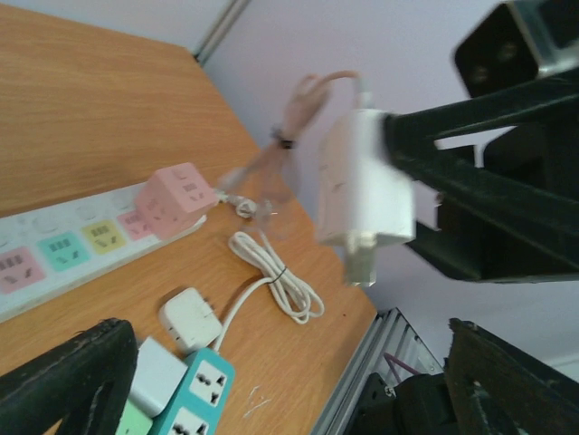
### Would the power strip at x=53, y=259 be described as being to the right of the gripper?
Nope

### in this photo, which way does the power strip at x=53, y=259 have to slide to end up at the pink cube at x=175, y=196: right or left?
Right

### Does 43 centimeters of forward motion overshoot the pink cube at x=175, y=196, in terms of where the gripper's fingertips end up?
Yep

